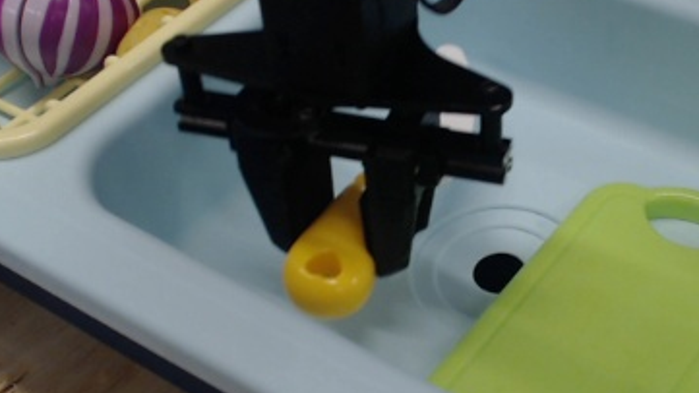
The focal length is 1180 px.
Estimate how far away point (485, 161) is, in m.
0.330
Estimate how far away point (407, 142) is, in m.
0.328
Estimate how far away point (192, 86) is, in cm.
34.5
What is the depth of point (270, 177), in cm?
34.4
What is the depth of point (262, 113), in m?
0.338
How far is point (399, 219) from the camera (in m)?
0.341
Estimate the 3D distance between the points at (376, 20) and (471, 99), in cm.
3.3
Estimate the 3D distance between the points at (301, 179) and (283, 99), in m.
0.026
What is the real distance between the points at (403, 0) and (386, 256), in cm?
7.6
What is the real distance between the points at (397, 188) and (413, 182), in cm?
0.5
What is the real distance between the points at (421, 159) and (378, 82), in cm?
2.5
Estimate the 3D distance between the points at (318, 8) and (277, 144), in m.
0.050
